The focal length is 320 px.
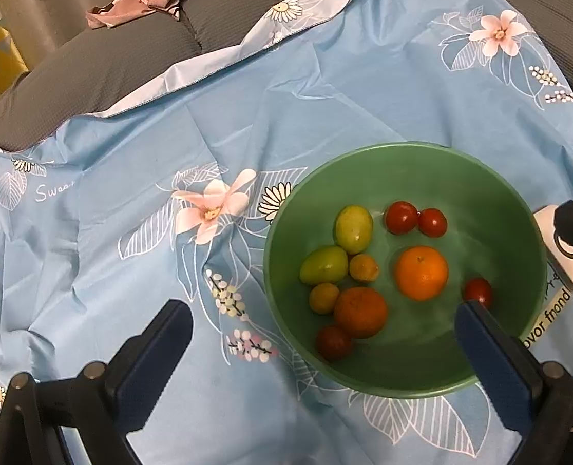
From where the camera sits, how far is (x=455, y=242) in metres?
0.267

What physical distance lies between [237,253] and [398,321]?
161 millimetres

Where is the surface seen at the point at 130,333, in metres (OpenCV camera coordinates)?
(-0.172, 0.111, 0.301)

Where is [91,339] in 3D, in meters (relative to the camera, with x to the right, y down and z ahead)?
(-0.235, 0.128, 0.307)

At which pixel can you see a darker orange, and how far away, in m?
(361, 312), 0.225 m

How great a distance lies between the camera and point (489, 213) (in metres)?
0.230

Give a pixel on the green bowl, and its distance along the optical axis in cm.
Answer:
(506, 196), 20.5 cm

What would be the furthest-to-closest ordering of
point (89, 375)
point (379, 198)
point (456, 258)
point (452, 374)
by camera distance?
1. point (379, 198)
2. point (456, 258)
3. point (452, 374)
4. point (89, 375)

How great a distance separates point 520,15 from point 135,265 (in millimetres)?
712

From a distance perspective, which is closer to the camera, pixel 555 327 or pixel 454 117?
pixel 555 327

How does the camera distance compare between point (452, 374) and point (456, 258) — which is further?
point (456, 258)

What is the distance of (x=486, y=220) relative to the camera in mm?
236

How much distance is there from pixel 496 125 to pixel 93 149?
0.652 m

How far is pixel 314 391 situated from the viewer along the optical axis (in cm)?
22.7

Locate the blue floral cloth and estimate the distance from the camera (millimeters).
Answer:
(121,289), 327 millimeters

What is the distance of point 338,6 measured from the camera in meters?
0.459

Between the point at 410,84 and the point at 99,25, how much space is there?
0.599 m

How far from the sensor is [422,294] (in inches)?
9.01

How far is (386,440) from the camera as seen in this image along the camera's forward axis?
0.195 m

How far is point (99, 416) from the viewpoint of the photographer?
0.177 feet
